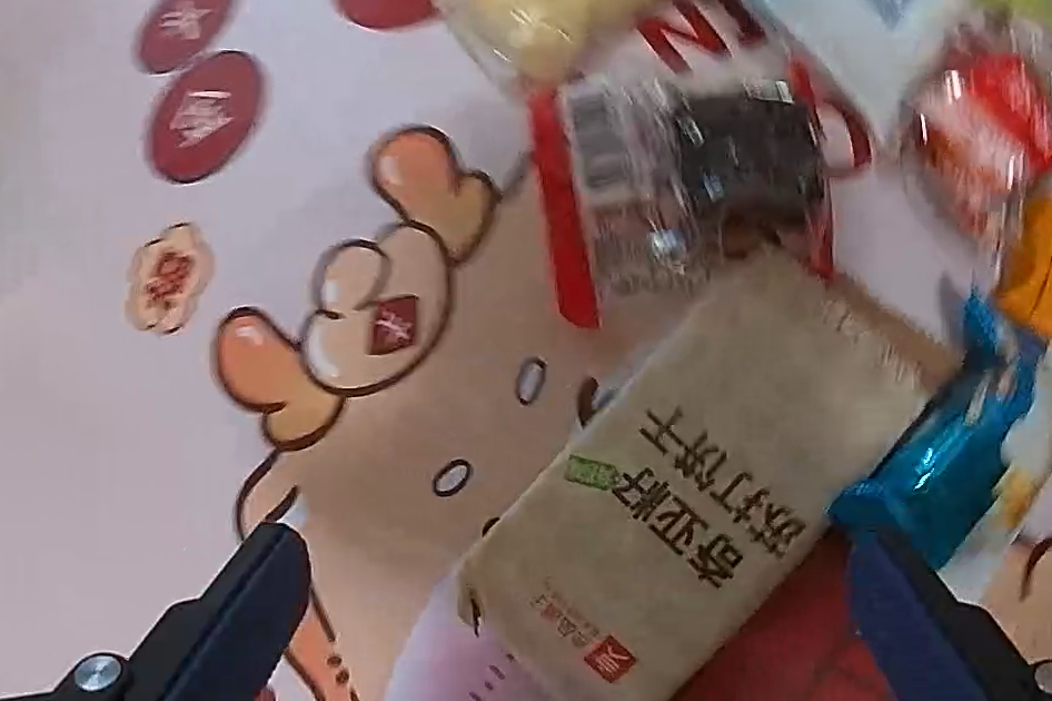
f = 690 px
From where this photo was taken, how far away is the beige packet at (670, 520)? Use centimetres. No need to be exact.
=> around 15 centimetres
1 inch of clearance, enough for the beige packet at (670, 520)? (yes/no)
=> no
